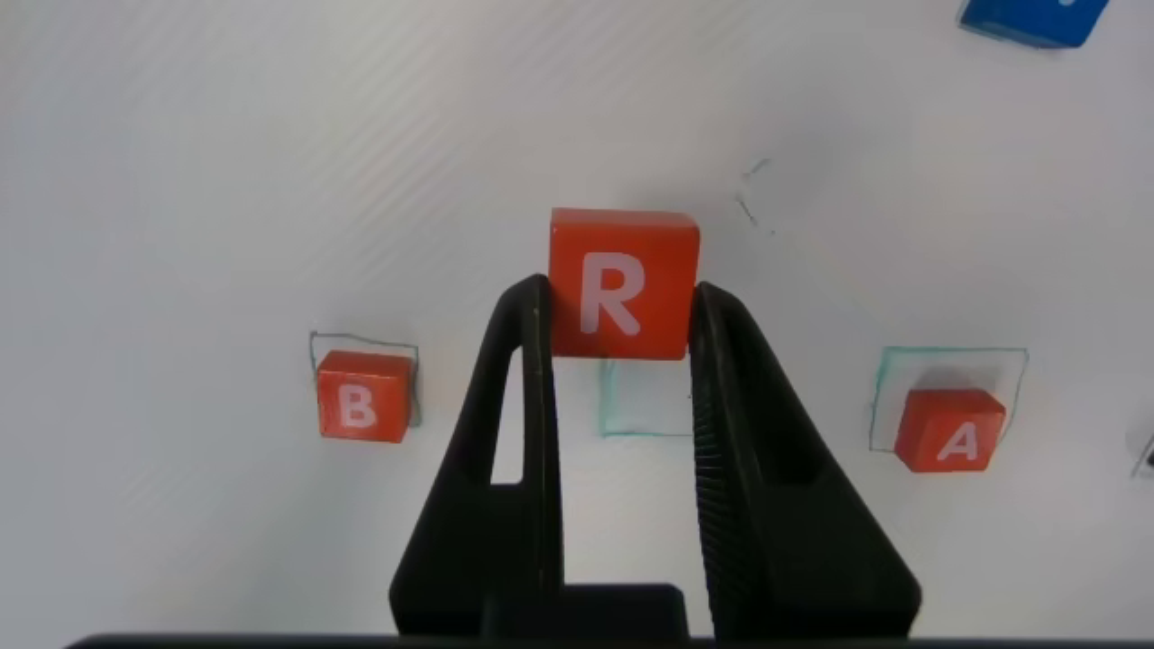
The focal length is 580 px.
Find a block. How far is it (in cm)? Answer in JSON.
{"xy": [622, 253], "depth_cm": 11.3}
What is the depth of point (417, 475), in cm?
24.0
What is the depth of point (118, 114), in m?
0.18
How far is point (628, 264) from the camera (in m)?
0.11
